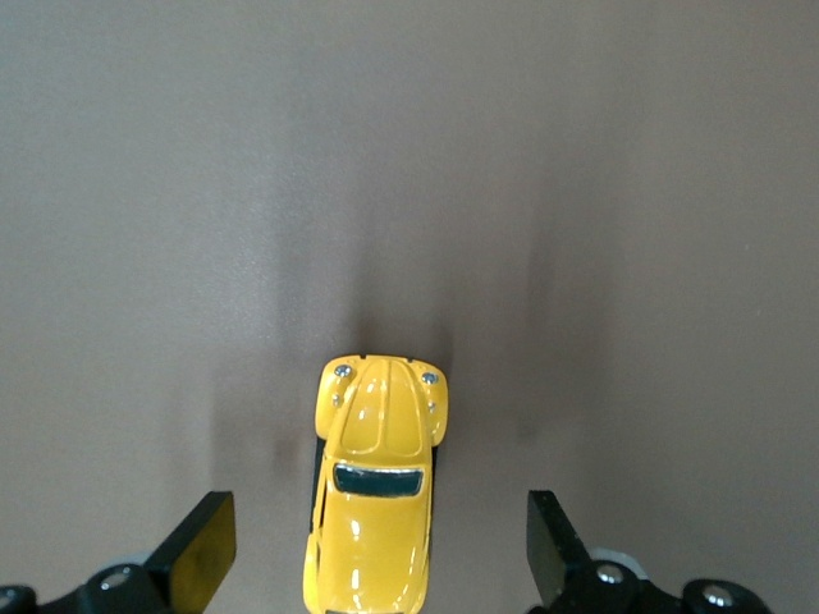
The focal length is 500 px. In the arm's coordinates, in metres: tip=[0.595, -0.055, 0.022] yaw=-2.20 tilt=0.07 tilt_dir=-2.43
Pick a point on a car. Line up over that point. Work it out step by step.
Car: pixel (371, 493)
Going straight down, the gripper lands at: (382, 500)
Offset right in the image ≈ -0.003 m
Offset up in the image ≈ 0.004 m
Image right, in the arm's axes = (cos(yaw), sin(yaw)) = (cos(-2.20), sin(-2.20)) = (-0.589, -0.808)
Image up, in the arm's axes = (-sin(yaw), cos(yaw)) = (0.808, -0.589)
Move = offset right × image right + offset up × image up = -0.003 × (-0.589, -0.808) + 0.004 × (0.808, -0.589) = (0.005, 0.000) m
Goal = tip + move = (0.595, -0.055) + (0.005, 0.000) = (0.600, -0.055) m
Distance to move = √(0.005² + 0.000²) = 0.005 m
Already lined up (within 0.02 m)? 0.005 < 0.02, so yes
